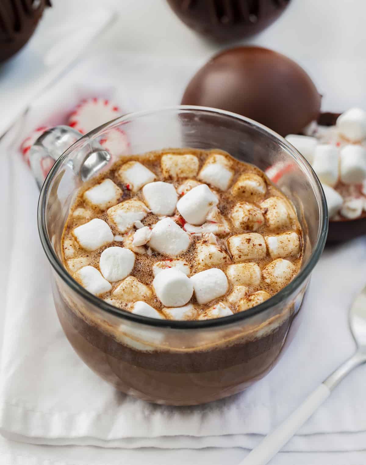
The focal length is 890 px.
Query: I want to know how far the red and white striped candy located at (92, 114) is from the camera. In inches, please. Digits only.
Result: 16.3
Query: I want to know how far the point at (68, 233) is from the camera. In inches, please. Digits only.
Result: 12.8
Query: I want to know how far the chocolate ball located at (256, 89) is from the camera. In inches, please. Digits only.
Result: 15.3
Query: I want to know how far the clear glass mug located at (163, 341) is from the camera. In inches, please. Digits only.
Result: 10.9
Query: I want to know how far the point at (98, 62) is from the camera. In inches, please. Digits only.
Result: 17.7
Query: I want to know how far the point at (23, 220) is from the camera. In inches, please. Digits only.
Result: 14.7
